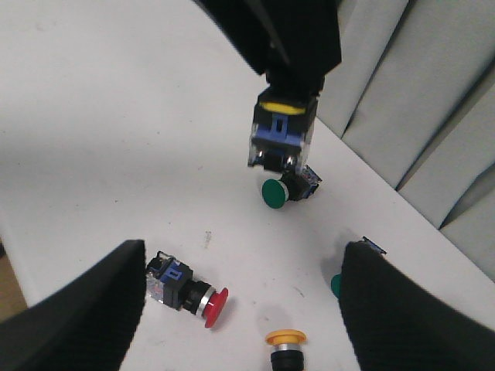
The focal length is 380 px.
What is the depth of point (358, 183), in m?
0.571
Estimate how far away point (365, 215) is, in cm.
53.2
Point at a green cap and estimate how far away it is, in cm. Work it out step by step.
Pixel: (274, 191)
Edge pixels: (275, 180), (275, 208)
Apparent span = 208 - 180 = 28 px
Physical span ~ 3.6 cm
Depth = focal length * physical span / apparent span = 380 * 3.6 / 28 = 48.9 cm
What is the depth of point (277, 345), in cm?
35.3
